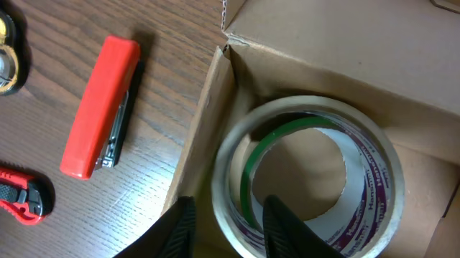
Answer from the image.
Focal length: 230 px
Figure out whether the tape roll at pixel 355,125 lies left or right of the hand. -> right
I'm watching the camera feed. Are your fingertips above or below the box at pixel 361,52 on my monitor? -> below
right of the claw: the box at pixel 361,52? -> yes
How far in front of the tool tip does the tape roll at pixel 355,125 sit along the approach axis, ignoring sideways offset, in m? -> 0.039
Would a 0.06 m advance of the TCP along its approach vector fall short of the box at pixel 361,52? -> no
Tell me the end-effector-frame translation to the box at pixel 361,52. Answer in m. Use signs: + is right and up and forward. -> 0.056, 0.060, 0.030
